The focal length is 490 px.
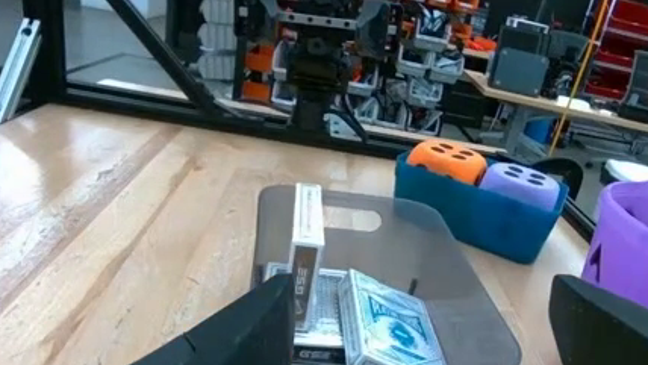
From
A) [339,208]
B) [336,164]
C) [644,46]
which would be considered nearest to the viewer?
[339,208]

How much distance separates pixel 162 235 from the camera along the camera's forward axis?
0.445 meters

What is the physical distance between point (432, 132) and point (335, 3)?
1.922 m

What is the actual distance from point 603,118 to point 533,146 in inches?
50.95

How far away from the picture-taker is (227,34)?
2.852 m

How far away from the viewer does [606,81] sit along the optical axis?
4099mm

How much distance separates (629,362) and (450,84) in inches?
95.32

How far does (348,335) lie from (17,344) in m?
0.197

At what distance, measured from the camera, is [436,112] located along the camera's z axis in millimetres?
2373

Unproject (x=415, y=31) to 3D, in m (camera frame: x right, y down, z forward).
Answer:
(0.422, -0.687, 2.227)

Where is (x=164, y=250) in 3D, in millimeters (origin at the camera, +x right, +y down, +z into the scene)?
(-132, 58, 425)

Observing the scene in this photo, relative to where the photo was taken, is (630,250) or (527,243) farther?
(527,243)

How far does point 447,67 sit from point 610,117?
2.749ft

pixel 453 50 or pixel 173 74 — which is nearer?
pixel 173 74

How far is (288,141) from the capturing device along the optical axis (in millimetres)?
752

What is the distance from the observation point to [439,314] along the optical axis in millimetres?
319

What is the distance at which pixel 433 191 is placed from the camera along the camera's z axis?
526mm

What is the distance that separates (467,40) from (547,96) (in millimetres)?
499

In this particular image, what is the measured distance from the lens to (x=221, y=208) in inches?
20.23

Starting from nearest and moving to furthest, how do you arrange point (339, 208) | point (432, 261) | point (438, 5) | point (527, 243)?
point (432, 261) < point (339, 208) < point (527, 243) < point (438, 5)

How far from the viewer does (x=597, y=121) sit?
2231 millimetres

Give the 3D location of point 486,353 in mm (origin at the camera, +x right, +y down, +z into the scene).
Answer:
(88, 92, 250)

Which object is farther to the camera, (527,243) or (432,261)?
(527,243)
